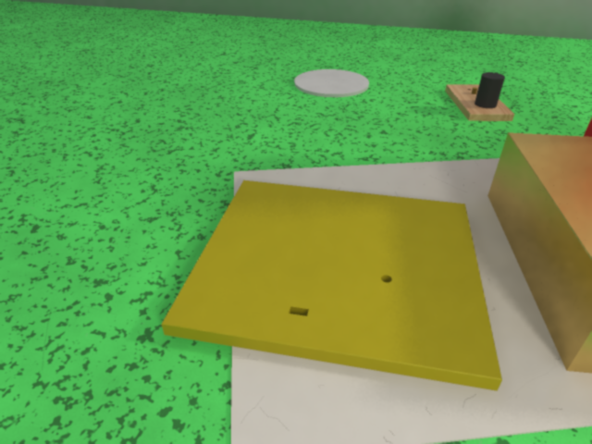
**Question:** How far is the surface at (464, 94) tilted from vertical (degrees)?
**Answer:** 90 degrees

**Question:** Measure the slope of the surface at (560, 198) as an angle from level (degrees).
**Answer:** 0 degrees

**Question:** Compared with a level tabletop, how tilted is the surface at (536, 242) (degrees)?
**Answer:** 90 degrees

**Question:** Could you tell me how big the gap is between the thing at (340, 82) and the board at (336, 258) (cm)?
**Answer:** 22 cm

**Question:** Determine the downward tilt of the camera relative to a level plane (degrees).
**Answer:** 36 degrees

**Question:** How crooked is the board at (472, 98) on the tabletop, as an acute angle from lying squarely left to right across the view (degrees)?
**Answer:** 90 degrees

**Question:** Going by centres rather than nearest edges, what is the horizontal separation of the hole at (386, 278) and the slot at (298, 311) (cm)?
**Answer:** 6 cm

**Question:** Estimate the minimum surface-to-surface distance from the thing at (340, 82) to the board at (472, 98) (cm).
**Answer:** 9 cm

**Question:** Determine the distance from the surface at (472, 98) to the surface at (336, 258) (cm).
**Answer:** 33 cm

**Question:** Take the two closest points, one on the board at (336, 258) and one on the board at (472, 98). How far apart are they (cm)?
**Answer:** 18 cm

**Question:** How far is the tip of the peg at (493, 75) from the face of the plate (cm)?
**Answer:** 3 cm

